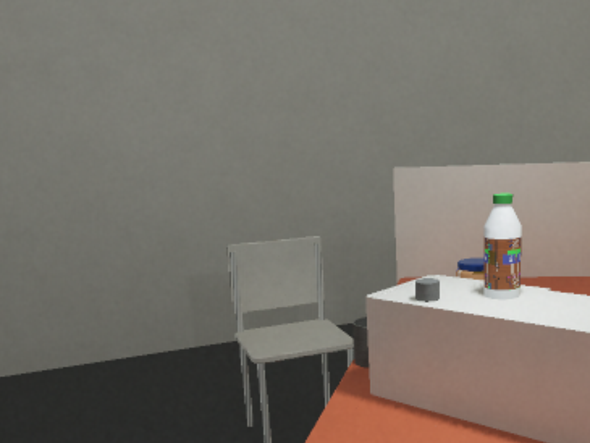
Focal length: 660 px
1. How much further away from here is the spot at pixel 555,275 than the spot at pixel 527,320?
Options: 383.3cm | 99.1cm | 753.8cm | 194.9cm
99.1cm
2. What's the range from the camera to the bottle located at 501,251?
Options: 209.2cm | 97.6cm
97.6cm
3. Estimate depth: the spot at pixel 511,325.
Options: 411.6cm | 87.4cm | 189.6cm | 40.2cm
87.4cm
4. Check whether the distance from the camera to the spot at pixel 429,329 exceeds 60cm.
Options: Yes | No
Yes
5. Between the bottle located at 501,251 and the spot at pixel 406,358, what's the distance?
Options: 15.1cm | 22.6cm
22.6cm
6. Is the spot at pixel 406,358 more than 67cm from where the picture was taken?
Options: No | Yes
Yes
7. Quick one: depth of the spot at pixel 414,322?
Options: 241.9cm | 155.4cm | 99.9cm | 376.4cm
99.9cm
